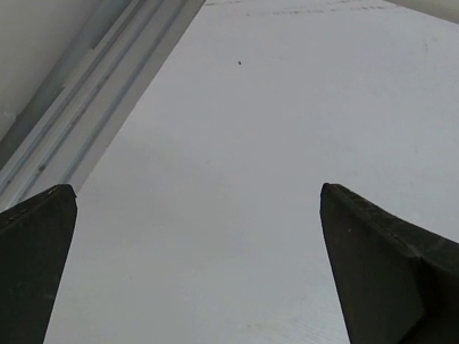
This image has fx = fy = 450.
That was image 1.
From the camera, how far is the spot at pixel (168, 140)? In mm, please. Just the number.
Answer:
469
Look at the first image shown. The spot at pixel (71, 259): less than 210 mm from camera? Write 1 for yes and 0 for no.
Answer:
0
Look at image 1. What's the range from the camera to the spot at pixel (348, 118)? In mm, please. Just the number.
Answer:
507
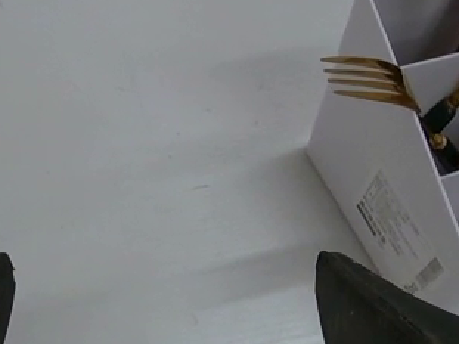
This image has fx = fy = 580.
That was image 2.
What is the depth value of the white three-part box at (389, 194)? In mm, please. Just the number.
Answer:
310
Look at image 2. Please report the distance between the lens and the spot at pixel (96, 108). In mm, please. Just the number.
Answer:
390
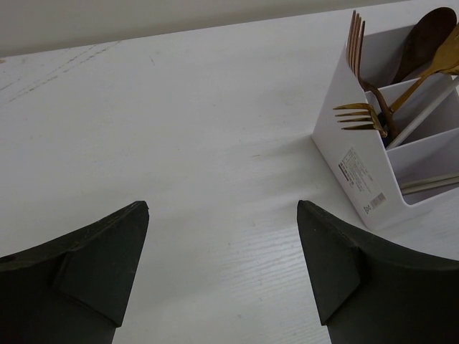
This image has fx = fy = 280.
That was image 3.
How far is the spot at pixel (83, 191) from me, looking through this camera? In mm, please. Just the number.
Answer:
316
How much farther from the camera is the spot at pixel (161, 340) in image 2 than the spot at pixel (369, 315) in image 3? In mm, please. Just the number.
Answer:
231
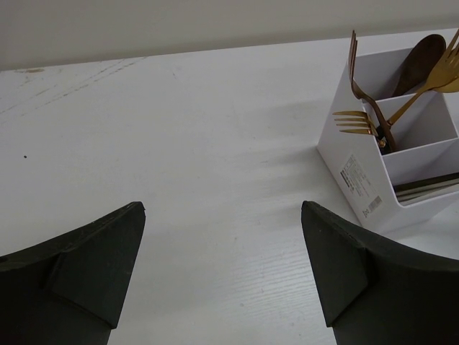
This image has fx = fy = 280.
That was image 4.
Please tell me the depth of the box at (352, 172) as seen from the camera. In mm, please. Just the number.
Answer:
317
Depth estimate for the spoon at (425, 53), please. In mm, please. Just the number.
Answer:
289
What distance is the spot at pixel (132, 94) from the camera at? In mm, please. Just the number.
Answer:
449
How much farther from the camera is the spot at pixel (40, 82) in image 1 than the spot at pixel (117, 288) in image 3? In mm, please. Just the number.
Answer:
443
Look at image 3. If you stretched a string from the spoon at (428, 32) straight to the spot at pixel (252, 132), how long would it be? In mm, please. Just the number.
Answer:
202
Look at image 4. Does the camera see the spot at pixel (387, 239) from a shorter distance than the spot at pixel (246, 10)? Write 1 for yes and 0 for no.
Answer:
1
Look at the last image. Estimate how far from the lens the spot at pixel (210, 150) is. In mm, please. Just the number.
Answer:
386
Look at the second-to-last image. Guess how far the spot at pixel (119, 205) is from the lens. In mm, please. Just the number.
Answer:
309
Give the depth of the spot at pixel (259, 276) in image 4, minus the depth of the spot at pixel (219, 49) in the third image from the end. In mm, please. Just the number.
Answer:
-147
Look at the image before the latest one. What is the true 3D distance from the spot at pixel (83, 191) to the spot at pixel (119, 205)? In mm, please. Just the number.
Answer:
46
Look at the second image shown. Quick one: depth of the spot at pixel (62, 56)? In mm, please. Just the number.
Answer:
414
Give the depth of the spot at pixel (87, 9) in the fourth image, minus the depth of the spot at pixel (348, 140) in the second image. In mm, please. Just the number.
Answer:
104
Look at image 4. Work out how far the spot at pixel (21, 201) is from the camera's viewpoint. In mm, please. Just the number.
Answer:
337
